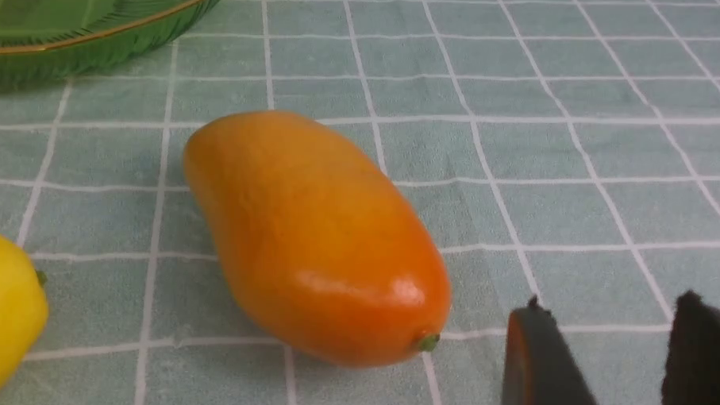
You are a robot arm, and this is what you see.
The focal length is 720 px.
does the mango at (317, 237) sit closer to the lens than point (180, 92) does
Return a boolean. True
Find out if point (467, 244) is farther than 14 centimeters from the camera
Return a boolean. True
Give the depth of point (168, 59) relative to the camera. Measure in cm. 36.4
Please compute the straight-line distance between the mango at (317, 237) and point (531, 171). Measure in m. 0.149
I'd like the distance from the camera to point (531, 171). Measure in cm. 32.6
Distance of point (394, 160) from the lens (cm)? 32.3
